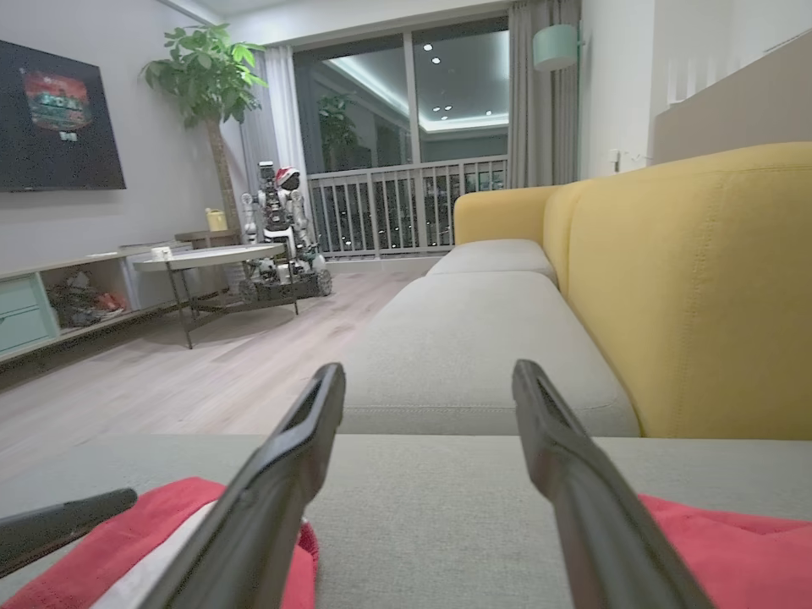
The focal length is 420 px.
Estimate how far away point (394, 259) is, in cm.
423.0
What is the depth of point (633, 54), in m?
1.795
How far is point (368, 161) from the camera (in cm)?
412.6
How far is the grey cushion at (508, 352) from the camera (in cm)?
81.0
